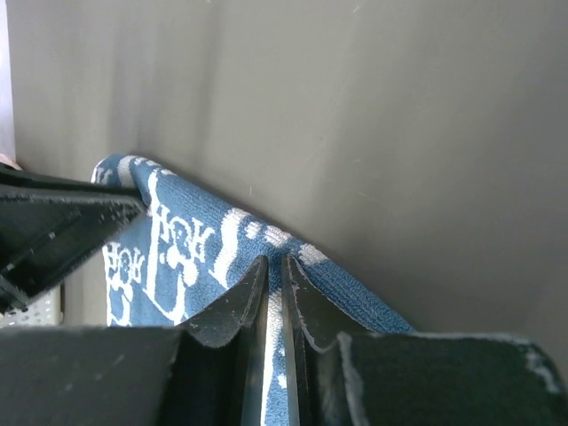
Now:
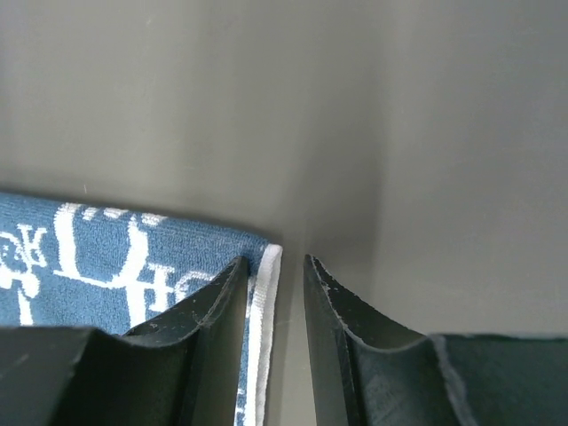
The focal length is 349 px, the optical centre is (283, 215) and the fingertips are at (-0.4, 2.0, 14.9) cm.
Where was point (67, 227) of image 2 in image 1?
[233, 238]
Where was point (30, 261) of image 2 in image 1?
[194, 252]
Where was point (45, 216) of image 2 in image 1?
[214, 220]
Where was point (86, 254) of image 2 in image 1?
[243, 266]
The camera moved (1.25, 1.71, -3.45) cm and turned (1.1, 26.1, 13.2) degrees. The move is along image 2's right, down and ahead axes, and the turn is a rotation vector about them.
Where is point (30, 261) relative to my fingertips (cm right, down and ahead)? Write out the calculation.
Match in image 1: (194, 252)
Lens distortion: small
With the camera's turn undone = (194, 252) rotated by (-1.1, -26.1, -13.2) degrees = (4, 316)
Shift in y = 316 - 261 = 55 px
Pixels from centre = 316 - 215 = 101 px
Depth = (focal length * move down - pixels from centre * move ahead) / shift = (349 * 1.71 - 101 * (-3.45)) / 55 = (596.79 - (-348.45)) / 55 = 945.24 / 55 = 17.2 cm
Right of the camera ≈ -12.7 cm
Down from the camera ≈ 2.3 cm
Offset = (right, down, depth) - fingertips = (-12.7, 2.3, 17.2) - (-0.4, 2.0, 14.9) = (-12.3, 0.3, 2.3) cm
Would closing now pinch that exact spot? no
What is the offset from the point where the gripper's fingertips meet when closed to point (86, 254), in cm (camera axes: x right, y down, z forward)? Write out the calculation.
Match in image 1: (243, 266)
Lens distortion: small
With the camera's turn undone = (243, 266) rotated by (-1.1, -26.1, -13.2) degrees = (78, 312)
Shift in y = 312 - 254 = 58 px
Pixels from centre = 312 - 215 = 97 px
Depth = (focal length * move down - pixels from centre * move ahead) / shift = (349 * 1.71 - 97 * (-3.45)) / 58 = (596.79 - (-334.65)) / 58 = 931.44 / 58 = 16.1 cm
Right of the camera = (x - centre x) * depth / focal length = (86 - 283) * 16.1 / 349 = -9.1 cm
Down from the camera = (y - centre y) * depth / focal length = (254 - 215) * 16.1 / 349 = 1.8 cm
Offset = (right, down, depth) - fingertips = (-9.1, 1.8, 16.1) - (-0.4, 2.0, 14.9) = (-8.7, -0.2, 1.2) cm
Would closing now pinch that exact spot? no
